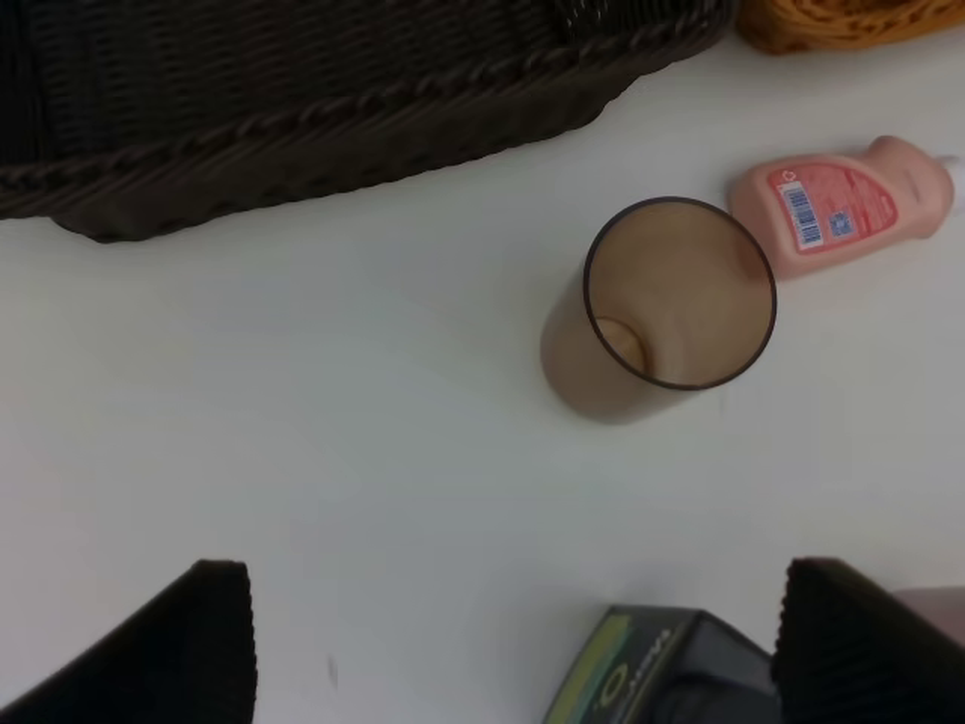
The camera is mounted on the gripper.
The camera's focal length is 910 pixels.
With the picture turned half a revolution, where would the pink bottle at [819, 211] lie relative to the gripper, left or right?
Left.
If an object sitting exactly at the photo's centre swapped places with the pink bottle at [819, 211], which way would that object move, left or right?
Right.
